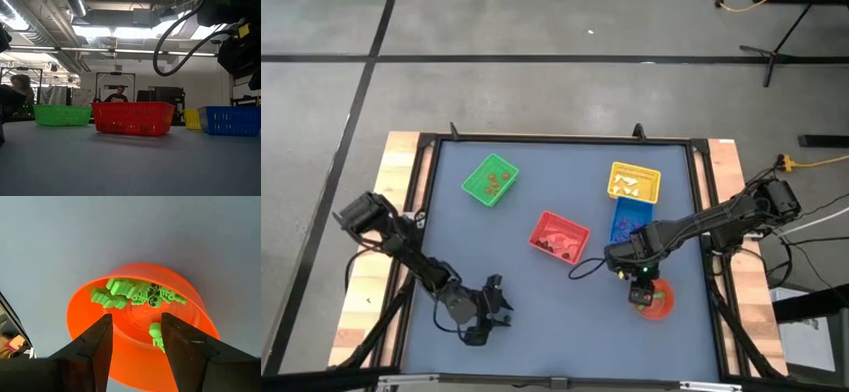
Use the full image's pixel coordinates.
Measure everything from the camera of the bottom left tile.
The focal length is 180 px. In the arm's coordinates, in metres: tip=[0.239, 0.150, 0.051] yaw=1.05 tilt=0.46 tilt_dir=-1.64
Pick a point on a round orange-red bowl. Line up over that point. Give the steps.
Round orange-red bowl: at (185, 296)
Going straight down, the gripper lands at: (153, 290)
Offset right in the image ≈ 0.024 m
Offset up in the image ≈ 0.019 m, after correcting for the viewing angle (in raw pixels, the point is below the landing spot)
Image right, in the arm's axes = (cos(yaw), sin(yaw)) = (cos(1.05), sin(1.05)) = (0.498, 0.867)
Image up, in the arm's axes = (-sin(yaw), cos(yaw)) = (-0.867, 0.498)
Move = offset right × image right + offset up × image up = 0.024 × (0.498, 0.867) + 0.019 × (-0.867, 0.498) = (-0.005, 0.030) m
Target = tip + move = (0.239, 0.150) + (-0.005, 0.030) = (0.234, 0.180) m
Length of the move = √((-0.005)² + 0.030²) = 0.030 m
Already lined up (within 0.02 m)? 0.030 ≥ 0.02, so no
